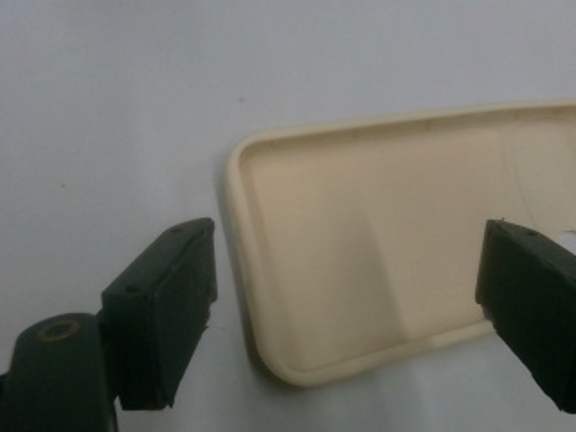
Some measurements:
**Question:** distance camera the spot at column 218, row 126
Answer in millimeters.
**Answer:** 144 mm

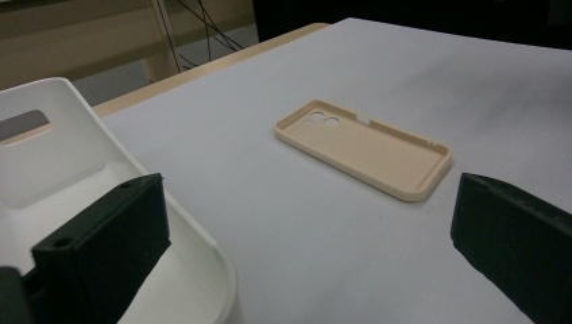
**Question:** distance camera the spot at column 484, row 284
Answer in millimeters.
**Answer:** 187 mm

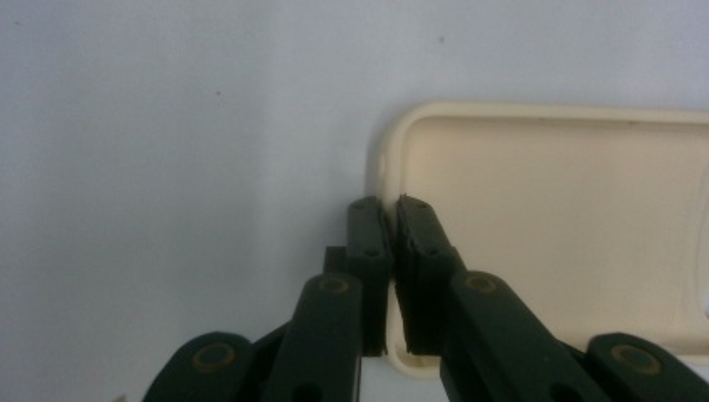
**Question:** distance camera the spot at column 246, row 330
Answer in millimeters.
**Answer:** 111 mm

